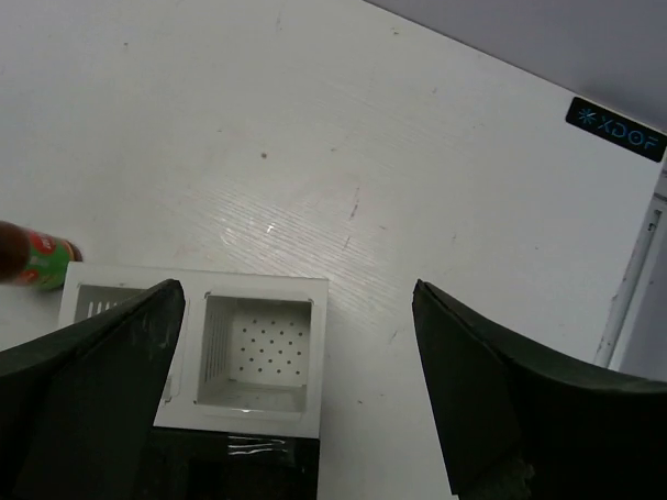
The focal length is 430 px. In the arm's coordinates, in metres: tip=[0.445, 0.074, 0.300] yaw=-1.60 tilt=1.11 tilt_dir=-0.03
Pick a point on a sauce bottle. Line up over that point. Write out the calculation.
Sauce bottle: pixel (19, 255)
Where the gripper would land: (307, 315)
Error right in the picture ~ -0.235 m
Error up in the picture ~ 0.047 m
Picture right, in the arm's axes = (cos(yaw), sin(yaw)) = (cos(-1.60), sin(-1.60)) = (-0.029, -1.000)
Picture up, in the arm's axes = (-sin(yaw), cos(yaw)) = (1.000, -0.029)
Move = error right * picture right + error up * picture up = -0.235 * (-0.029, -1.000) + 0.047 * (1.000, -0.029) = (0.054, 0.234) m
New position = tip + move = (0.445, 0.074) + (0.054, 0.234) = (0.499, 0.308) m
Length of the move = sqrt(0.054**2 + 0.234**2) = 0.240 m
Lined up before moving (within 0.02 m)? 0.240 >= 0.02, so no
